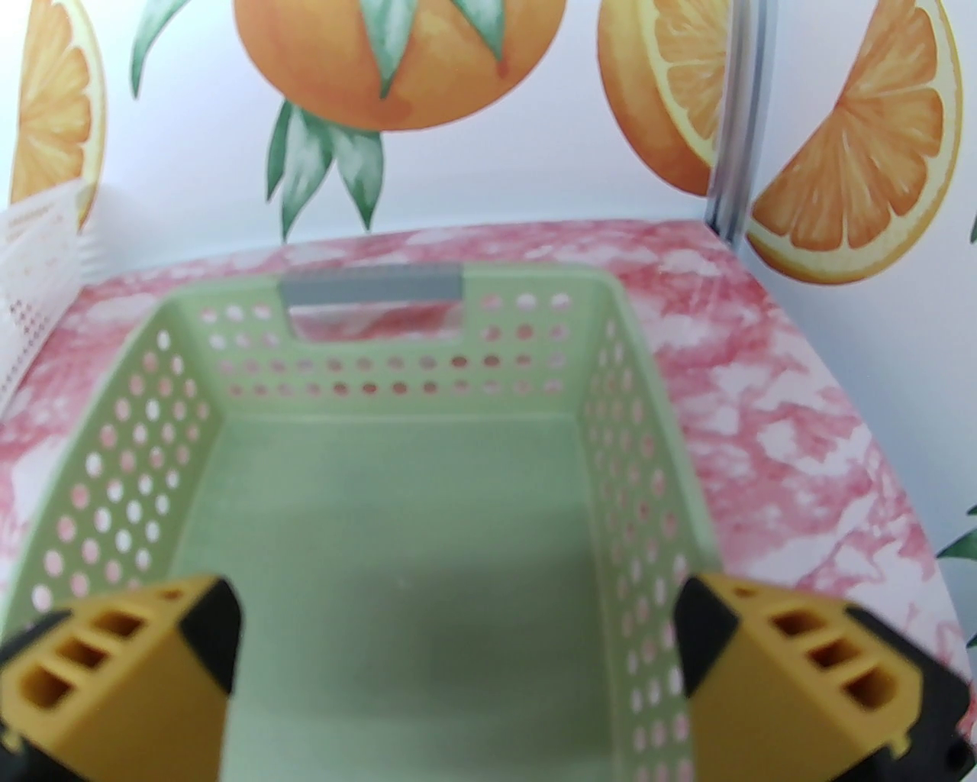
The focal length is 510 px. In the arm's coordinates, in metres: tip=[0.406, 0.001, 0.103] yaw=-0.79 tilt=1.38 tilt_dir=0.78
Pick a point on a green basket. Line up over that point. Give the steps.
Green basket: pixel (397, 496)
Where the gripper would land: (474, 716)
Gap right in the picture ≈ -0.033 m
Gap up in the picture ≈ 0.100 m
Picture right, in the arm's axes = (cos(yaw), sin(yaw)) = (cos(-0.79), sin(-0.79)) = (0.704, -0.710)
Picture up, in the arm's axes = (-sin(yaw), cos(yaw)) = (0.710, 0.704)
Move = gap right · picture right + gap up · picture up = -0.033 · (0.704, -0.710) + 0.100 · (0.710, 0.704) = (0.048, 0.094) m
Goal = tip + move = (0.406, 0.001) + (0.048, 0.094) = (0.454, 0.095) m
Distance to move = √(0.048² + 0.094²) = 0.106 m
Already lined up (within 0.02 m)? 0.106 ≥ 0.02, so no
